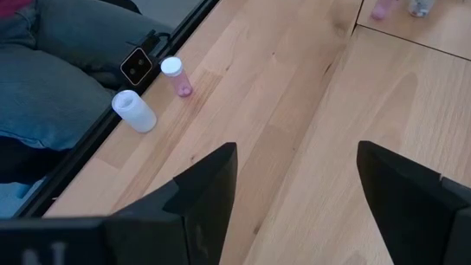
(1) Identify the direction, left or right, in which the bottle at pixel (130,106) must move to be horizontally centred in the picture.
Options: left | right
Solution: right
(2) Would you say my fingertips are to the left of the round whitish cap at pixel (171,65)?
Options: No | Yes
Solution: No
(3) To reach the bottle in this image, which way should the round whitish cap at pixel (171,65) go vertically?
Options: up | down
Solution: down
